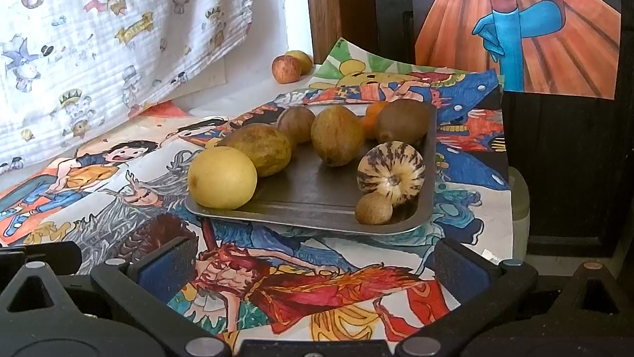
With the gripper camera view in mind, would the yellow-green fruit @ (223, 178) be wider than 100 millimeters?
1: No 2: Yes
1
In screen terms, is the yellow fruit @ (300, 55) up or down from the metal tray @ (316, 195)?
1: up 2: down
1
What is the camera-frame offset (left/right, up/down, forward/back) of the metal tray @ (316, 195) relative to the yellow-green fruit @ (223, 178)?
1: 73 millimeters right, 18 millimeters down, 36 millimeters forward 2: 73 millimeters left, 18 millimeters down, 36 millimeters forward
1
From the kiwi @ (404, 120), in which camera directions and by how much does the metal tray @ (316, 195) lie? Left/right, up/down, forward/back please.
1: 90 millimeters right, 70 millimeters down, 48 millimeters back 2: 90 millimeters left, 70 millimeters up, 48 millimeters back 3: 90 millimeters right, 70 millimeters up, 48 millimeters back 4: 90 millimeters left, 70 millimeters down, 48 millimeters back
4
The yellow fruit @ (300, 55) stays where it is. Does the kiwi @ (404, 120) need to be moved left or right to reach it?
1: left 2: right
1
